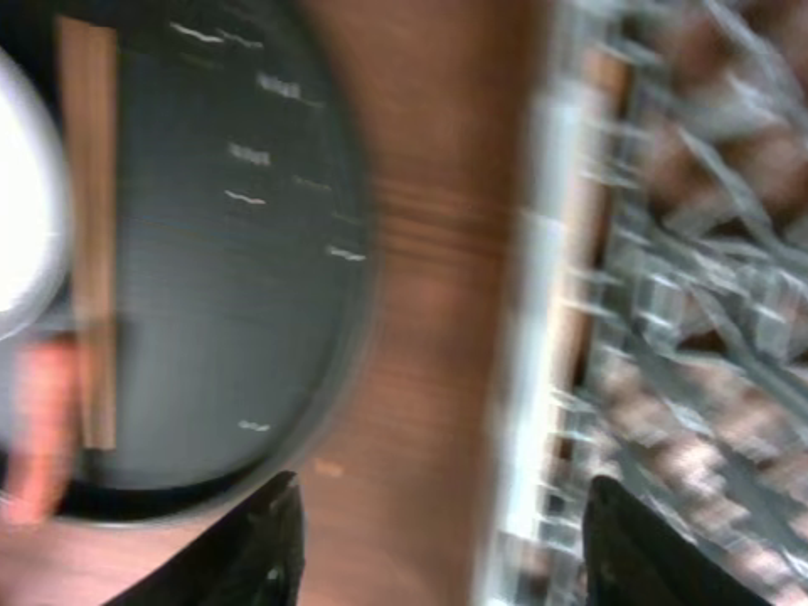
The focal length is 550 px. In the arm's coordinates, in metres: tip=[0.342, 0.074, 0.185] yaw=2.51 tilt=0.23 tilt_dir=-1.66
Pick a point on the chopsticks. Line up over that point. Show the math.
Chopsticks: at (88, 253)
Going straight down, the gripper lands at: (481, 282)
Offset right in the image ≈ -0.224 m
Offset up in the image ≈ 0.010 m
Image right, in the arm's axes = (cos(yaw), sin(yaw)) = (cos(2.51), sin(2.51)) = (-0.807, 0.590)
Image up, in the arm's axes = (-sin(yaw), cos(yaw)) = (-0.590, -0.807)
Move = offset right × image right + offset up × image up = -0.224 × (-0.807, 0.590) + 0.010 × (-0.590, -0.807) = (0.175, -0.140) m
New position = tip + move = (0.342, 0.074) + (0.175, -0.140) = (0.517, -0.066) m
Distance to move = √(0.175² + (-0.140)²) = 0.224 m
Lined up before the move (within 0.02 m)? 0.224 ≥ 0.02, so no
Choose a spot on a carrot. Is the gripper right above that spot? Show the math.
Carrot: at (46, 428)
Going straight down, the gripper lands at: (481, 282)
Offset right in the image ≈ -0.246 m
Offset up in the image ≈ -0.089 m
Image right, in the arm's axes = (cos(yaw), sin(yaw)) = (cos(2.51), sin(2.51)) = (-0.807, 0.590)
Image up, in the arm's axes = (-sin(yaw), cos(yaw)) = (-0.590, -0.807)
Move = offset right × image right + offset up × image up = -0.246 × (-0.807, 0.590) + (-0.089) × (-0.590, -0.807) = (0.251, -0.073) m
New position = tip + move = (0.342, 0.074) + (0.251, -0.073) = (0.593, 0.001) m
Distance to move = √(0.251² + (-0.073)²) = 0.261 m
Lined up (within 0.02 m)? 0.261 ≥ 0.02, so no
